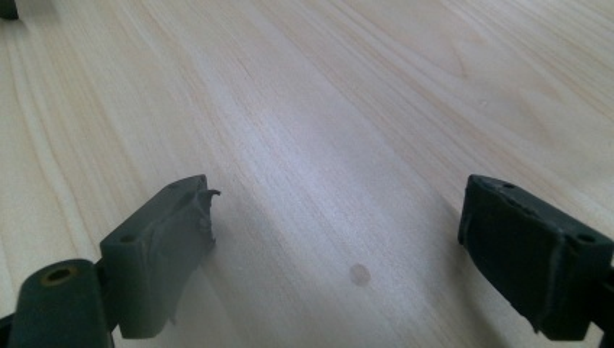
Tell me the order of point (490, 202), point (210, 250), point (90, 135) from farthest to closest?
point (90, 135)
point (210, 250)
point (490, 202)

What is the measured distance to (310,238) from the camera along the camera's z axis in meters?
0.102

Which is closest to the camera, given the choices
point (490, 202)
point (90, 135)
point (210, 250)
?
point (490, 202)

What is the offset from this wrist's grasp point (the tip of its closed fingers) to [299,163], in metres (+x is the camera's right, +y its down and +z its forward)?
(-0.012, -0.010, 0.002)

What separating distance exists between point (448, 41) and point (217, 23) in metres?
0.107

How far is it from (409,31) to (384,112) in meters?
0.049

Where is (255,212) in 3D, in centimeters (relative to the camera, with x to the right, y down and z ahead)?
(-1.7, 1.3, 10.6)

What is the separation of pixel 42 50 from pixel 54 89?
27 millimetres

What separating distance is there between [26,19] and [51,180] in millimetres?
96

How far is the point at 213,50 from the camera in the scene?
0.141m

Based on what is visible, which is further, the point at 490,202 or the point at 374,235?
the point at 374,235

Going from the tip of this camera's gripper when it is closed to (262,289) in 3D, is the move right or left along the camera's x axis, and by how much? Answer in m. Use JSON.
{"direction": "left", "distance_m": 0.022}

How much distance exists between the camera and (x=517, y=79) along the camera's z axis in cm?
13.0

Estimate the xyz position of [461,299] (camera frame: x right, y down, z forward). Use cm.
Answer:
(4.6, 3.7, 9.3)

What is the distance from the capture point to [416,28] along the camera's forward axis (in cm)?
14.5

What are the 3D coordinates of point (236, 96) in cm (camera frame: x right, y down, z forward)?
(-2.8, -3.1, 12.8)

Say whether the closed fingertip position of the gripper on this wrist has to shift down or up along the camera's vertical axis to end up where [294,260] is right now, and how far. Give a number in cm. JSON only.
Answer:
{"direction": "down", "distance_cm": 2.1}

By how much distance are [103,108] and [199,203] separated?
0.259 ft

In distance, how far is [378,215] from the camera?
105 millimetres

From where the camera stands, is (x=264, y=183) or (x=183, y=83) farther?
(x=183, y=83)

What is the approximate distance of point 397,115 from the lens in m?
0.123

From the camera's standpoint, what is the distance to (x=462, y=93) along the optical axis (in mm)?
127

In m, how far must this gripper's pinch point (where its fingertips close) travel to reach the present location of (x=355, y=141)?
0.022

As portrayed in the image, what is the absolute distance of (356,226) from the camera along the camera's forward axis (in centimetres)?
10.3

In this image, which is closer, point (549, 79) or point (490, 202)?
point (490, 202)

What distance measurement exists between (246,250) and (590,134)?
0.436ft

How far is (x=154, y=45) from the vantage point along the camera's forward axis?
0.143 meters
